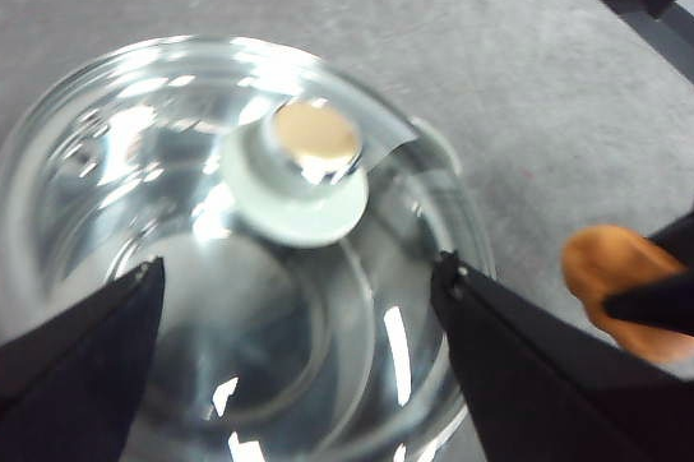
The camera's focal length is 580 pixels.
(1) Copying the photo's arrangement of the green knob seen at 297,170 and the held potato seen at 616,277 onto a shelf, which side would the held potato seen at 616,277 occupy, right or left?
A) right B) left
Solution: A) right
(2) If a laser pointer's dot moved from the held potato seen at 616,277 to the green knob seen at 297,170 on a screen displaying this picture, would it travel left or right?
A) left B) right
Solution: A) left
